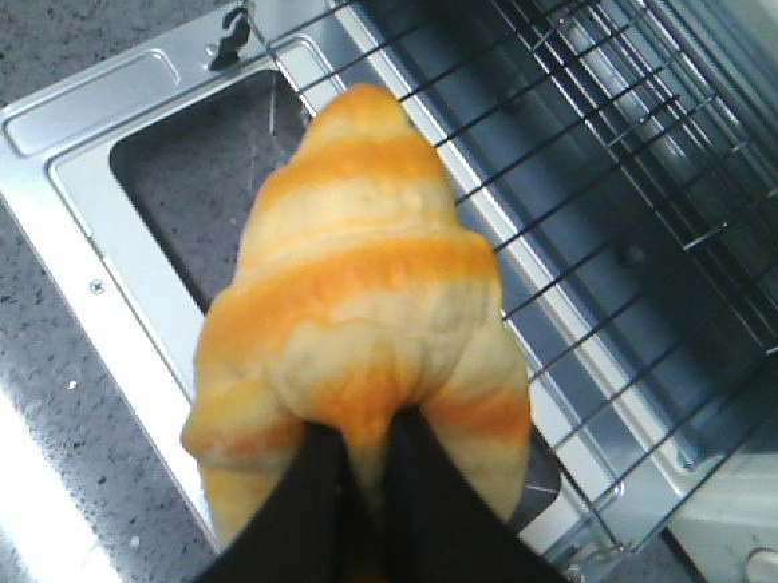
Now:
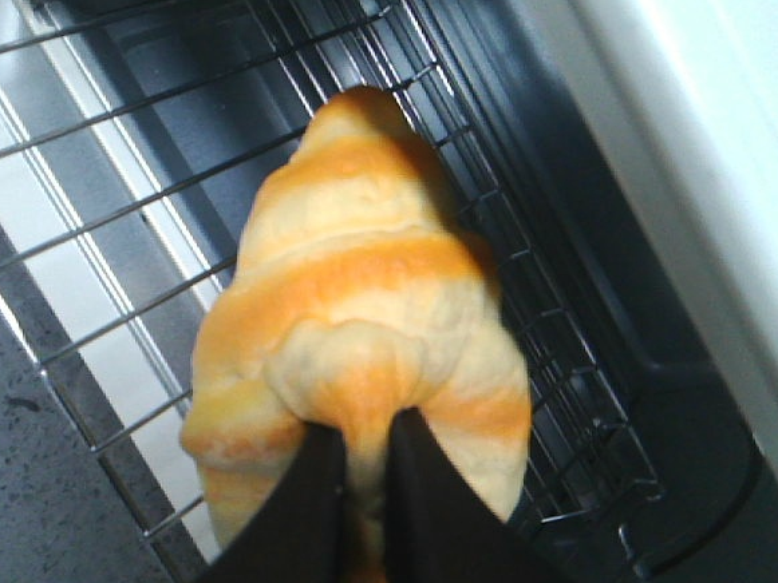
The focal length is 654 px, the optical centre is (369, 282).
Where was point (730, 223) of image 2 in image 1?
out of view
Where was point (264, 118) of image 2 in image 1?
[483, 40]
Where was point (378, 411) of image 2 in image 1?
moved
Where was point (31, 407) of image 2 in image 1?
hidden
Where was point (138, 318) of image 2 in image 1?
hidden
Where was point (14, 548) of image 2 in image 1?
hidden
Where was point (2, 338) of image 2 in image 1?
hidden
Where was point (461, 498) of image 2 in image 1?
on the gripper
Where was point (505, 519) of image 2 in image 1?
on the gripper
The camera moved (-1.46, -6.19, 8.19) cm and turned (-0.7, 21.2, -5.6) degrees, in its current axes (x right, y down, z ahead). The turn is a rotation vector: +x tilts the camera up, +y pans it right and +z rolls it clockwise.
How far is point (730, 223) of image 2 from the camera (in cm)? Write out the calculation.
Match in image 1: out of view, so can't triangulate
Estimated depth ≈ 8.5 cm
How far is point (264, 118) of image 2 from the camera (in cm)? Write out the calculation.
Match in image 1: (483, 40)
Lens distortion: small
With the camera's turn undone = (483, 40) rotated by (0.7, -21.2, 5.6) degrees = (262, 32)
Parallax in y = 32 − 118 = -86 px
Pixels from centre = 32 − 282 = -250 px
Depth = (focal length × move down − pixels from centre × move ahead) ÷ parallax = (654 × (-6.19) − (-250) × 8.19) ÷ (-86) = (-4048.26 − (-2047.5)) ÷ (-86) = -2000.76 ÷ (-86) = 23.3 cm
